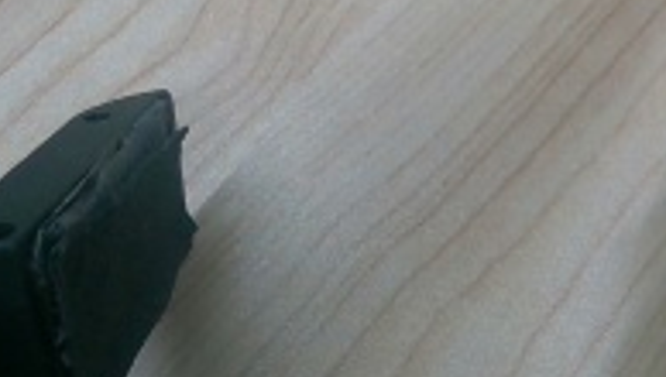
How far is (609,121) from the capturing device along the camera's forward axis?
10.6 centimetres

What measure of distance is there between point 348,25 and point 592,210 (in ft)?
0.153

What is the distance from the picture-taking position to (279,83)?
11.3 centimetres

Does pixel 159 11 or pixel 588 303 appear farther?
pixel 159 11

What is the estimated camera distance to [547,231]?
3.96 inches

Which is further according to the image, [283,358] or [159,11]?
[159,11]

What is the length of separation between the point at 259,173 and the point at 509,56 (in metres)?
0.042

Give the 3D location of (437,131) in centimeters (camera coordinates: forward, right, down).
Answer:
(10.8, 1.5, -0.8)

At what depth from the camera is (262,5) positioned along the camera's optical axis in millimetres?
119

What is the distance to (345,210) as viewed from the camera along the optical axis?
0.343 feet

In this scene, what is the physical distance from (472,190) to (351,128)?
0.020 m

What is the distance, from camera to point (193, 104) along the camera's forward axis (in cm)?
11.3

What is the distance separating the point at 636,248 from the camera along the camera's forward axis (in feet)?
0.323

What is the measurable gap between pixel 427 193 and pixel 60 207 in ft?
0.167

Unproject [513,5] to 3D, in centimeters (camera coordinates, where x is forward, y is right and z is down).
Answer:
(11.5, 2.9, -2.9)

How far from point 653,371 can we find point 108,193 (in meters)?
0.069

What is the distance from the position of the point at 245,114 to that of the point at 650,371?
2.61 inches

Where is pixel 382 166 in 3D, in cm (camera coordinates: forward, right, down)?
(10.7, 0.7, -0.3)

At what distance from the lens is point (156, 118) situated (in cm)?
8.9

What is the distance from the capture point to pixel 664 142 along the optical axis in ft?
0.341
